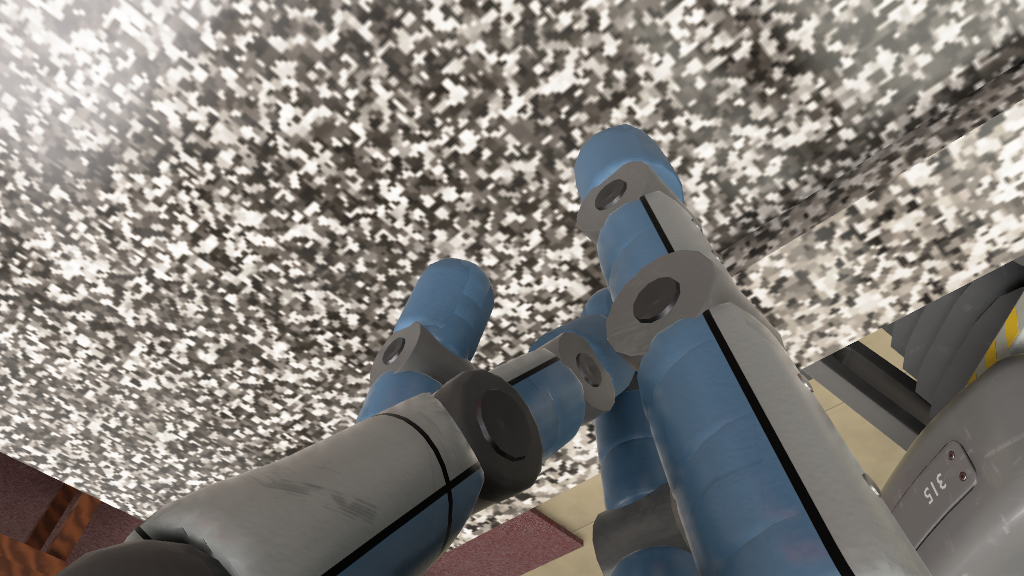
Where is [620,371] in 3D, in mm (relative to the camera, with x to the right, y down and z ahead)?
(18, 14, 115)

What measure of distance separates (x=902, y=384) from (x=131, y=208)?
1.869 ft

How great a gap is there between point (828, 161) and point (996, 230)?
0.072 metres

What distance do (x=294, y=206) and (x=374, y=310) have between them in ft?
0.221

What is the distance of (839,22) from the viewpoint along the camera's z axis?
0.259 m

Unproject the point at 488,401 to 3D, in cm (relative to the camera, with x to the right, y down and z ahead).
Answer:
(-0.3, 1.3, 8.0)

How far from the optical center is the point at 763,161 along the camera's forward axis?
29.5cm

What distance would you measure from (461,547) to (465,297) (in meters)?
2.219

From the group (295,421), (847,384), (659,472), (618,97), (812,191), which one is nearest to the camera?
(659,472)

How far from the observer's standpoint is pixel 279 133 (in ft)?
0.973

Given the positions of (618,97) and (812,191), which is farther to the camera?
(812,191)

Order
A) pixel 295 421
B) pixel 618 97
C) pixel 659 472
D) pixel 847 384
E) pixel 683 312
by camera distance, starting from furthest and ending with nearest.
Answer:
pixel 847 384, pixel 295 421, pixel 618 97, pixel 659 472, pixel 683 312

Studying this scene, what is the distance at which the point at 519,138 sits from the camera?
0.293 meters

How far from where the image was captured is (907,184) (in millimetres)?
276

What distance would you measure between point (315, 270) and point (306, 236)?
2.0cm

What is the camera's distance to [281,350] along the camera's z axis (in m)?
0.376

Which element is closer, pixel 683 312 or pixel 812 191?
pixel 683 312

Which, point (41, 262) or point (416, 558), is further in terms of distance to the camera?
point (41, 262)

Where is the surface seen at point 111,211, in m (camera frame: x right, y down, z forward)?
(-0.185, -0.035, 0.325)

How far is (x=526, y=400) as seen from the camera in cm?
8.8

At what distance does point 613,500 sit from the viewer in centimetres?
11.1

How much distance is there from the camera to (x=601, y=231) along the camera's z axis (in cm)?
9.9

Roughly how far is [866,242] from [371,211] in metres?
0.214
